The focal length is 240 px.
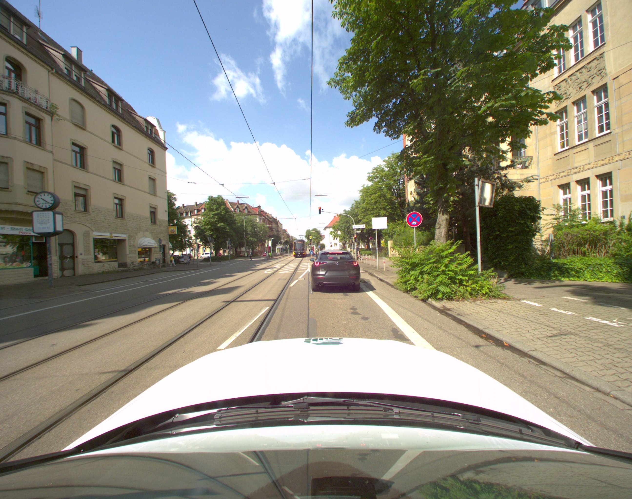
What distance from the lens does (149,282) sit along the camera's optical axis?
15399 millimetres

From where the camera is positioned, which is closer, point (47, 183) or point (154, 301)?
point (154, 301)

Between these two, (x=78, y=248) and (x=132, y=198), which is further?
(x=132, y=198)

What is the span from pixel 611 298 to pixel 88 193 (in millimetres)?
30371

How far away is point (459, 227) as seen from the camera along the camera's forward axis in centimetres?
1573

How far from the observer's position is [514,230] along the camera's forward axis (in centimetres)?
877

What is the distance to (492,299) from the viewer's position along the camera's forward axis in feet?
20.5

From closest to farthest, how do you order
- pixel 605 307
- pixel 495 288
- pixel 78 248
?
pixel 605 307 → pixel 495 288 → pixel 78 248

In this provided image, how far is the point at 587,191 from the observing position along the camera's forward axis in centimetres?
1184

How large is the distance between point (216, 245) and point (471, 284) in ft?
159

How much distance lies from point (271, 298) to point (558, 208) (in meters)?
14.6

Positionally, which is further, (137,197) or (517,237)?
(137,197)

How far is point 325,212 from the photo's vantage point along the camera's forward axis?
1106 inches

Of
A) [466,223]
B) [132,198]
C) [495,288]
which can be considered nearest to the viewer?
[495,288]

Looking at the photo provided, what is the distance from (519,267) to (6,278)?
2677cm

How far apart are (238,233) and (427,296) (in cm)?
5302

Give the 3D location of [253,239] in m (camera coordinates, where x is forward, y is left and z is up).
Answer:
(65.53, 18.44, 2.42)

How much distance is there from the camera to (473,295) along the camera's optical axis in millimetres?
6517

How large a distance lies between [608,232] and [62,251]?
3293 centimetres

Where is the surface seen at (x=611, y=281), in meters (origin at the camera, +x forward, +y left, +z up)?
(7.78, -9.58, -1.08)

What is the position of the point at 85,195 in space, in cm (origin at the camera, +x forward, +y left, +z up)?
(1970, 1954, 436)

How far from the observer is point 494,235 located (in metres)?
9.30

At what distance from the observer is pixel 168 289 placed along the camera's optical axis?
10.9 metres
